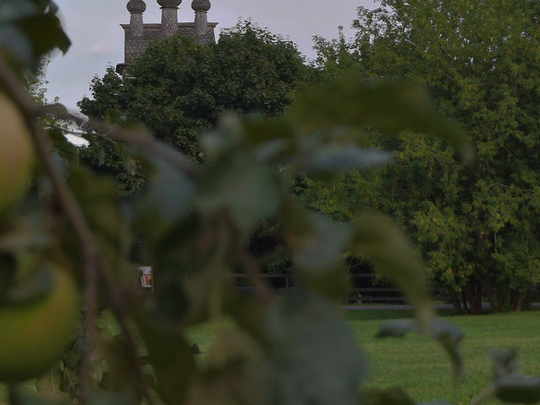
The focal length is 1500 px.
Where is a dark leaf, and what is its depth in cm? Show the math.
Position in the image: (168, 359)
Edges: (151, 317), (183, 400)
Apparent span = √((183 − 151)² + (400 − 317)²) = 89 px
True span ≈ 4.4 cm
Distance from the camera = focal length × true span / apparent span = 1500 × 4.4 / 89 = 74.2 cm
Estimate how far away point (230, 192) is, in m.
0.726
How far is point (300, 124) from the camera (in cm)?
73.0
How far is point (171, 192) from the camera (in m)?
0.732
